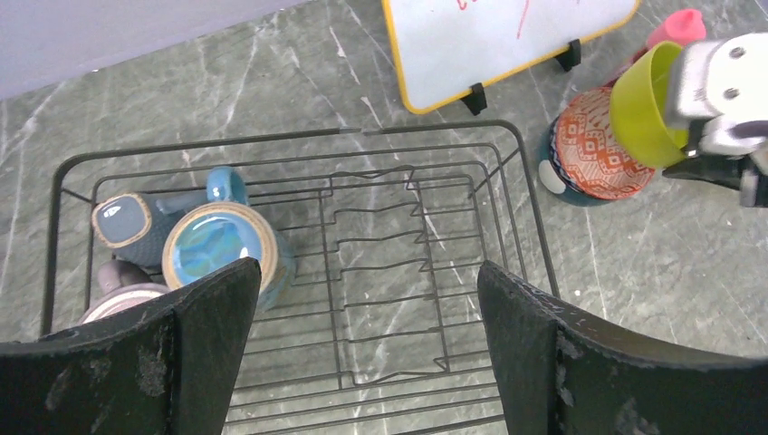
### What's the sideways correction so the jaws line up with the bowl at (651, 142)? Reply in plain English.
The arm's lateral step to align the jaws with the bowl at (651, 142) is 22.4 centimetres right.

### How far do the fingertips need to slide left or right to match up with the small pink bottle? Reply in plain English.
The left-right offset of the small pink bottle with respect to the end effector is 30.3 centimetres right.

### if the hand moves 38 centimetres straight ahead, does it still fall short of the bowl at (651, 142)
No

### If the gripper moves 14 centimetres in the direction it points, is it still short of the small pink bottle, or not?
Yes

